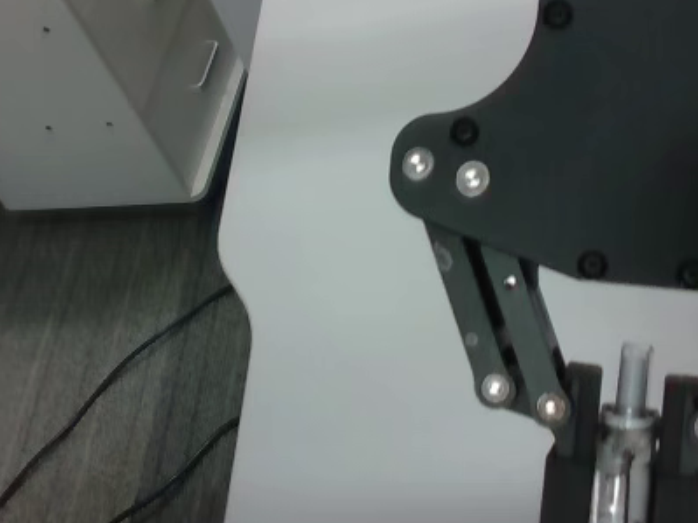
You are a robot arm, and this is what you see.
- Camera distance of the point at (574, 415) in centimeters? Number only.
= 18.1
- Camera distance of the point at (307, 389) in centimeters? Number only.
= 41.6
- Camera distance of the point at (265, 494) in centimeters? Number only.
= 39.3
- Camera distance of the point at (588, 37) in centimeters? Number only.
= 15.6
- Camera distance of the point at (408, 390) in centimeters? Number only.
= 40.1
